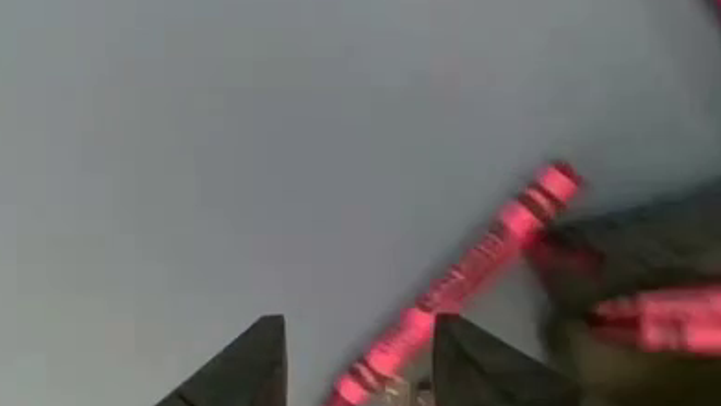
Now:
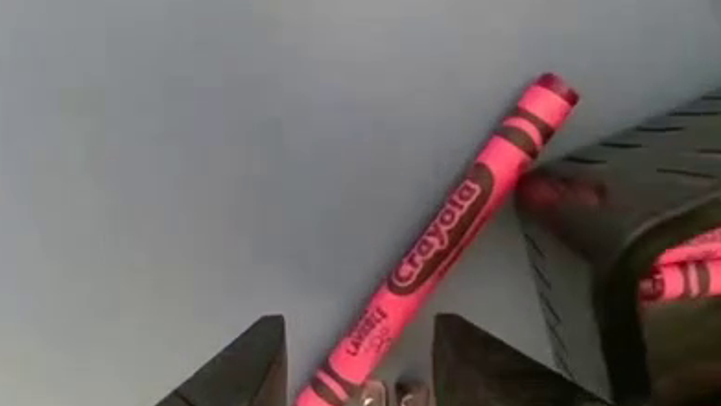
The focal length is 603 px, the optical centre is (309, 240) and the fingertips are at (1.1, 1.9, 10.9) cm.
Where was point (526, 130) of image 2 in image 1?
[540, 201]
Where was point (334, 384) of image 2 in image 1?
[368, 374]
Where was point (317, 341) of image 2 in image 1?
[352, 343]
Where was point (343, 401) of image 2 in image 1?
[374, 388]
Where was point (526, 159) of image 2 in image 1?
[540, 224]
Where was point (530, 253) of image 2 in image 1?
[537, 302]
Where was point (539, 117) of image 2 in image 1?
[551, 193]
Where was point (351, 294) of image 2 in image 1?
[387, 308]
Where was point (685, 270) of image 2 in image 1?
[667, 327]
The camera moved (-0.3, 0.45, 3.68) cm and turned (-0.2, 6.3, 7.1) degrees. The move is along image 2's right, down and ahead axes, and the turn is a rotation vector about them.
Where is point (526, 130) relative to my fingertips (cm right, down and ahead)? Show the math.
In image 1: (540, 201)
Lens distortion: small
With the camera's turn undone = (540, 201) rotated by (0.2, -6.3, -7.1) degrees = (461, 177)
Shift in x = 461 − 526 = -65 px
Pixels from centre = 461 − 309 = 152 px
Depth = (focal length × move right − pixels from centre × move ahead) / shift = (603 × (-0.3) − 152 × 3.68) / (-65) = (-180.9 − 559.36) / (-65) = -740.26 / (-65) = 11.4 cm
Right of the camera = (x − centre x) × depth / focal length = (526 − 309) × 11.4 / 603 = 4.1 cm
Down from the camera = (y − centre y) × depth / focal length = (130 − 240) × 11.4 / 603 = -2.1 cm
From the fingertips = (right, down, depth) − fingertips = (4.1, -2.1, 11.4) − (1.1, 1.9, 10.9) = (3.0, -4.0, 0.5) cm
Would the fingertips close on that exact spot? no
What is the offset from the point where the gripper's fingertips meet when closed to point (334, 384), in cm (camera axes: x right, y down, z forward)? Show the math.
In image 1: (368, 374)
Lens distortion: small, but the point shifts too little to triangulate reliably
Depth ≈ 12.1 cm
Right of the camera = (x − centre x) × depth / focal length = (334 − 309) × 12.1 / 603 = 0.5 cm
Down from the camera = (y − centre y) × depth / focal length = (384 − 240) × 12.1 / 603 = 2.9 cm
From the fingertips = (right, down, depth) − fingertips = (0.5, 2.9, 12.1) − (1.1, 1.9, 10.9) = (-0.6, 1.0, 1.2) cm
Would the fingertips close on that exact spot? maybe
